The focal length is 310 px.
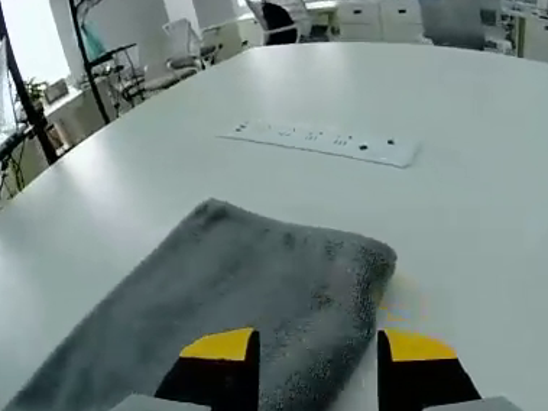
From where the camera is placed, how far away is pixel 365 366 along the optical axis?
158 mm

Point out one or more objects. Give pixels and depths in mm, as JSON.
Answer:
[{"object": "towel", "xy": [223, 293], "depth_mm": 215}, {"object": "white power strip", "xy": [324, 142], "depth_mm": 368}]

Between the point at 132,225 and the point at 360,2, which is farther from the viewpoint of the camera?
the point at 360,2

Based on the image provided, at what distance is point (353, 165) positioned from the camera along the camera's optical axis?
0.32 m

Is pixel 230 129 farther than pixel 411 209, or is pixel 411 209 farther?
pixel 230 129

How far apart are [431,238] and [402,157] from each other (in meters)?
0.12

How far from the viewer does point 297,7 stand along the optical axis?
7.529 ft

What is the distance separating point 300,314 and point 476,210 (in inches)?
7.00

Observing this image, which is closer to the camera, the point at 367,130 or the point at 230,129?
the point at 367,130

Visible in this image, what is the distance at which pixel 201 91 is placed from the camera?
0.70 meters

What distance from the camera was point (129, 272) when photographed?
266 mm

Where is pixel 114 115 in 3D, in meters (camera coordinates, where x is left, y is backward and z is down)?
(1.296, -2.139, -0.702)

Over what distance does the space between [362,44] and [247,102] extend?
46.8 centimetres

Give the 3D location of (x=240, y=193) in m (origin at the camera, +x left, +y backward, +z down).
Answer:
(0.035, -0.323, -0.013)

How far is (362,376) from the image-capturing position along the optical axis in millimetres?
153

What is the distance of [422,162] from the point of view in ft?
0.96

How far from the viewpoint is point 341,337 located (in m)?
0.15

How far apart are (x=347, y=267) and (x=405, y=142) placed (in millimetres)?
212
